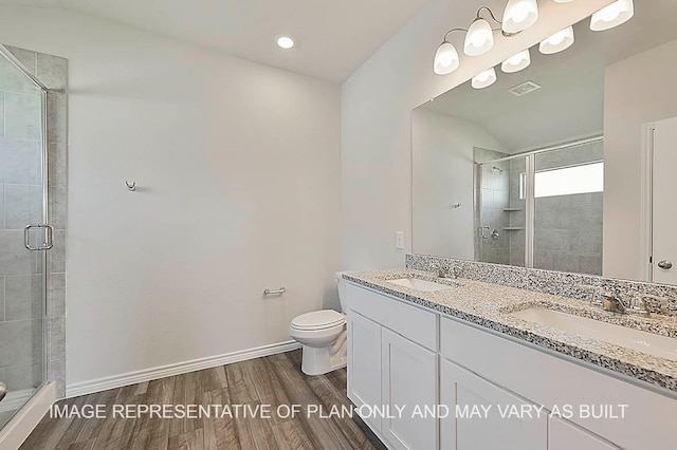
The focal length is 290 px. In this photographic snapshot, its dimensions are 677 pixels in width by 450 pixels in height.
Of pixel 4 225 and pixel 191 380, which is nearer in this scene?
pixel 4 225

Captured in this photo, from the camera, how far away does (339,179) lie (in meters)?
2.99

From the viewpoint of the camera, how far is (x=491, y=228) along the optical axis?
1.67m

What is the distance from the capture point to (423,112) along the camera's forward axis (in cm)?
200

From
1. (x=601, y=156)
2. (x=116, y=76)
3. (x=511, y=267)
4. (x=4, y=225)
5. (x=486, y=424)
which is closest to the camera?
(x=486, y=424)

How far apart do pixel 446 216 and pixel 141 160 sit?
2.26 m

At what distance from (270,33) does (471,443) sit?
2714 mm

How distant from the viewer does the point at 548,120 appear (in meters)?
1.40

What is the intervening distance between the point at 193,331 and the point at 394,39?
9.20 feet

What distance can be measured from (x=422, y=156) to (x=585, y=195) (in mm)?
984

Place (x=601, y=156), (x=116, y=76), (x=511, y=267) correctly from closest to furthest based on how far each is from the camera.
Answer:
(x=601, y=156) → (x=511, y=267) → (x=116, y=76)

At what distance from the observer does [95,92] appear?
2.03 meters

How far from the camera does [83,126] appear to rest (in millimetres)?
1989

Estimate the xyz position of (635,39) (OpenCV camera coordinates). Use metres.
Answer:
(1.13, -0.71, 1.10)

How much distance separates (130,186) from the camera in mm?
2100

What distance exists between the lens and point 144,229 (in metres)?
2.17

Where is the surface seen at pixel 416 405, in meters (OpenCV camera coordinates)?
(0.34, 0.78, 1.25)

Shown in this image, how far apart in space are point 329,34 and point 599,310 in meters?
2.34

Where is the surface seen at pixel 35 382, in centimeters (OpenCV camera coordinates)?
(-193, 101, 183)

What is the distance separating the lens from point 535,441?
83cm

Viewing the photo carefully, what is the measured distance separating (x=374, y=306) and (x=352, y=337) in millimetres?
339

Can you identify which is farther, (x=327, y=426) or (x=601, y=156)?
(x=327, y=426)

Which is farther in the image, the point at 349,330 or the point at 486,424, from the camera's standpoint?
the point at 349,330
